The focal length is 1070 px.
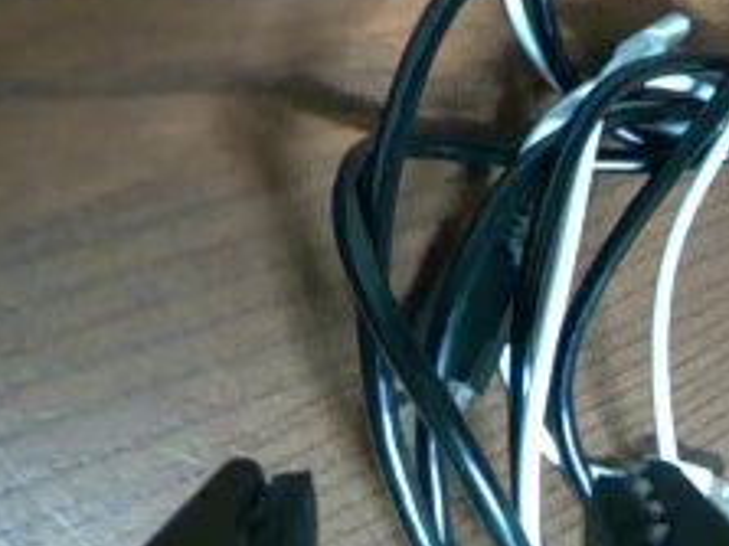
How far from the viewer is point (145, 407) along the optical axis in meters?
0.156

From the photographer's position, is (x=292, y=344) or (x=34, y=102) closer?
(x=34, y=102)

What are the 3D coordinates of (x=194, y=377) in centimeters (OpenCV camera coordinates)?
(-2.4, 1.5, 16.0)

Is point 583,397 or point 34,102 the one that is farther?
point 583,397

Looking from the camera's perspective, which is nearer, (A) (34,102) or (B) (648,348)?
(A) (34,102)

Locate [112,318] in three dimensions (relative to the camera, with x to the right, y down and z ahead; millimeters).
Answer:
(-35, 6, 153)

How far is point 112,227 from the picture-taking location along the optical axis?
153 mm

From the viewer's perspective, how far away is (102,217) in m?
0.152

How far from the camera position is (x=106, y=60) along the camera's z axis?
0.151 metres

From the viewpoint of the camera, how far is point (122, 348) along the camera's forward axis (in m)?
0.154

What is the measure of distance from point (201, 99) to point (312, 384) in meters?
0.047

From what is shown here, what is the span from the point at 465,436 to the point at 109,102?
0.069 meters

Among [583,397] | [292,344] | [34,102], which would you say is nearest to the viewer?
[34,102]

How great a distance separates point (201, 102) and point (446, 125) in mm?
44

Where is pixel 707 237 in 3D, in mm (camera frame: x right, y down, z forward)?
(71, -7, 215)

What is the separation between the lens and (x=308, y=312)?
0.555 ft

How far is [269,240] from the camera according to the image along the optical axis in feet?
0.541

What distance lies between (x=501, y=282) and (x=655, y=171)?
39mm

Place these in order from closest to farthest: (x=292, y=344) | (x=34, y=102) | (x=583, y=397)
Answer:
(x=34, y=102)
(x=292, y=344)
(x=583, y=397)

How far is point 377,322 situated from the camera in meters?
0.152

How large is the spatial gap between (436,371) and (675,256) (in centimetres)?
6.9

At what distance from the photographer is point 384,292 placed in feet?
0.499

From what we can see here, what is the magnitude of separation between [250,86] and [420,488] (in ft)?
0.219
